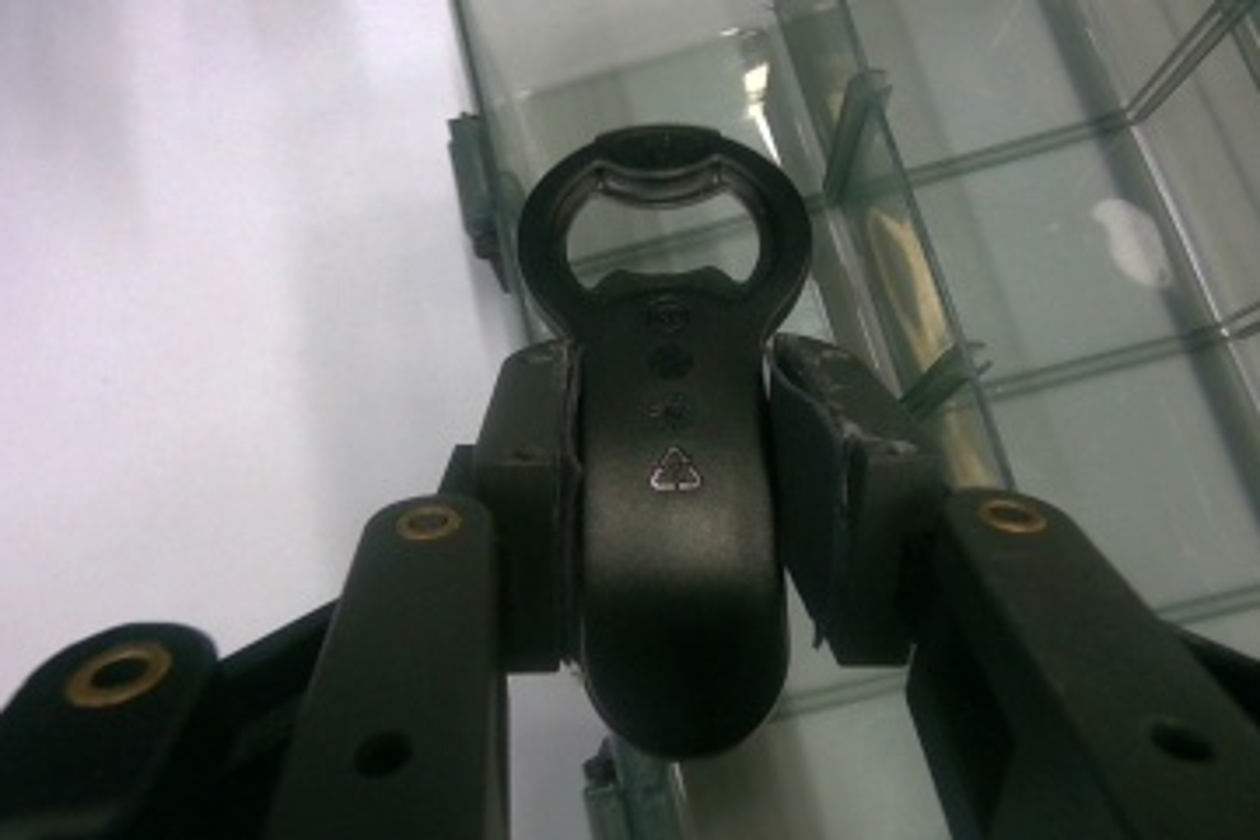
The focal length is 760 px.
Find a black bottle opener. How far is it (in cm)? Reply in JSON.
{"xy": [677, 579], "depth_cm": 8.3}
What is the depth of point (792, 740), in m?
0.14
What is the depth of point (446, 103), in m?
0.18
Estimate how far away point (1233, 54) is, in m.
0.16
